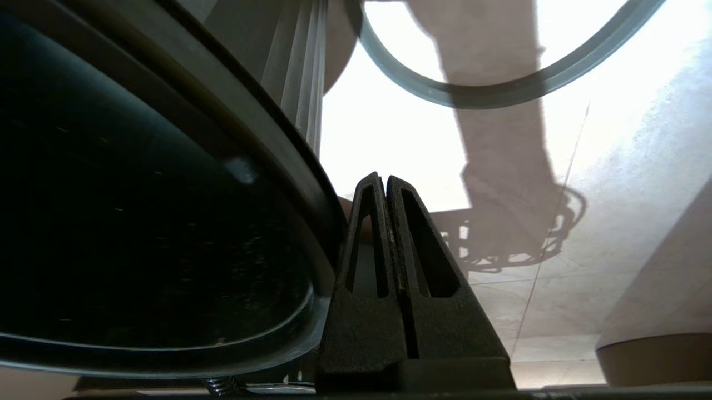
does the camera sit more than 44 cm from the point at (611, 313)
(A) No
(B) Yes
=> B
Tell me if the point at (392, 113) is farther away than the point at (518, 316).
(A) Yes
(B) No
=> B
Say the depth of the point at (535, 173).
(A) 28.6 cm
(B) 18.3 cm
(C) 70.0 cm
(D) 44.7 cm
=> D
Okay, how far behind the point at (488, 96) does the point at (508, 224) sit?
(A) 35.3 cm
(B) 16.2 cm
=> B
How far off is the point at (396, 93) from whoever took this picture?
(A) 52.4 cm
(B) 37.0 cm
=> B
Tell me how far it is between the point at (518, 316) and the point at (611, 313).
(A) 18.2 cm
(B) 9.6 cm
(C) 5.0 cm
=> A
